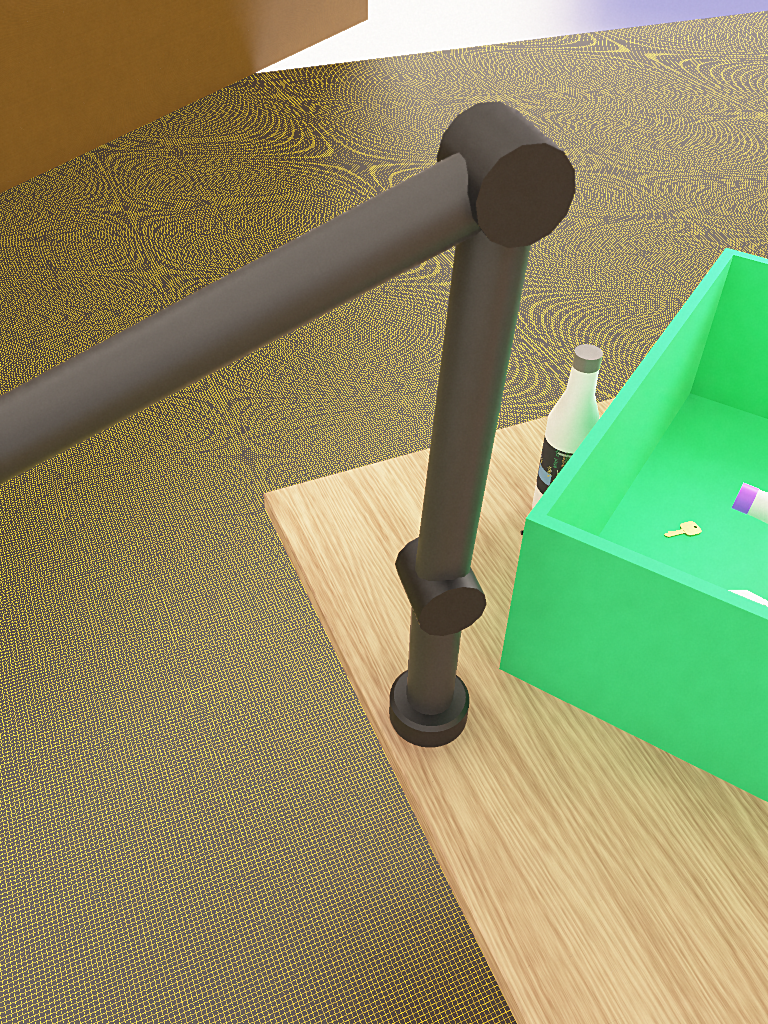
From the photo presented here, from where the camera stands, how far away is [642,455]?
111.5 centimetres

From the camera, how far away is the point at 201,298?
499 millimetres

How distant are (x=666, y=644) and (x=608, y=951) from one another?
0.840 feet

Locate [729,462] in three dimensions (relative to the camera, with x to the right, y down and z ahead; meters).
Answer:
(0.457, -0.066, 1.165)

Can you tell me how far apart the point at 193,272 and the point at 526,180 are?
2.934 metres

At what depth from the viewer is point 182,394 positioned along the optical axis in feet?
8.790

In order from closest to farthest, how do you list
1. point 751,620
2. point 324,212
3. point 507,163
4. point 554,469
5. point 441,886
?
1. point 507,163
2. point 751,620
3. point 554,469
4. point 441,886
5. point 324,212

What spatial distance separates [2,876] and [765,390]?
153.1 centimetres

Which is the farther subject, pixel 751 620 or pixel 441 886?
pixel 441 886

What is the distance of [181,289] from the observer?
10.269ft

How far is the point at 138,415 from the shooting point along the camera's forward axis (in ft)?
8.532

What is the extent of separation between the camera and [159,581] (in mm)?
2131

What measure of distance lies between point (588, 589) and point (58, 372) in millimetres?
482

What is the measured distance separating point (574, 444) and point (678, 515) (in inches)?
7.79

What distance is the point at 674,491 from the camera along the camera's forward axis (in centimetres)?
112.2

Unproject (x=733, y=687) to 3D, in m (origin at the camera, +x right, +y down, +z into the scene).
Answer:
(0.299, 0.150, 0.754)

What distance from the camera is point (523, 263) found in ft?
1.736

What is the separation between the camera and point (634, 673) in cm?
81.2

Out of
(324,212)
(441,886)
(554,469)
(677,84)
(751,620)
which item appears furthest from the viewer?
(677,84)

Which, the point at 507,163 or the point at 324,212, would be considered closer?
the point at 507,163

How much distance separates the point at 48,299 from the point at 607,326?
1935 mm

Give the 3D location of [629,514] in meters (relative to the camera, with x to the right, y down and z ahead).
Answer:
(0.304, 0.003, 1.090)
